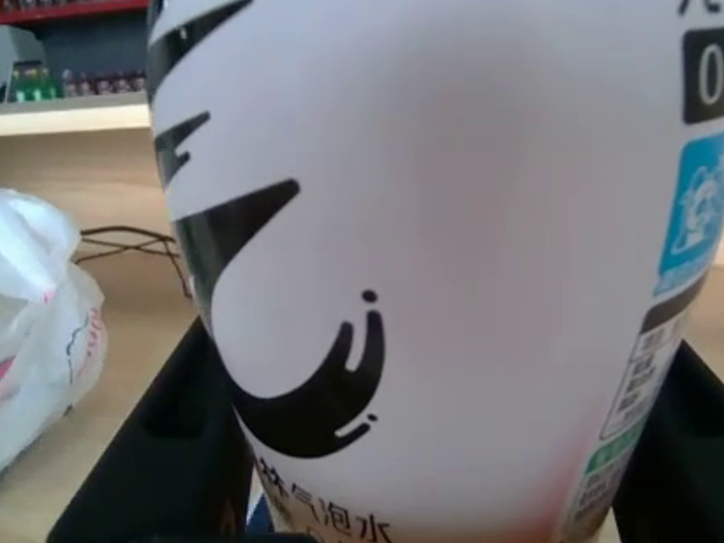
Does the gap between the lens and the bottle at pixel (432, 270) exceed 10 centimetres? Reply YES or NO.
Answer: NO
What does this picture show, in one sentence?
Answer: The picture shows a close view of a white container with black markings and Chinese lettering between black gripper parts, above a light wooden surface.
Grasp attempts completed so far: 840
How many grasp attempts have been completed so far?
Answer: 840 grasp attempts
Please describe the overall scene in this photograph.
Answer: A white container with black brush-like markings and Chinese text fills the centre of the view, with black gripper parts on either side of it. A white plastic bag rests on a light wooden surface to the left. Several small bottles stand on a shelf in the background.
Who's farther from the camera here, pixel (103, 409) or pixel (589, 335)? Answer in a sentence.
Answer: Comparing pixel (589, 335) and pixel (103, 409), the more distant object is pixel (103, 409).
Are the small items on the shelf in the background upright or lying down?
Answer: They are standing upright.
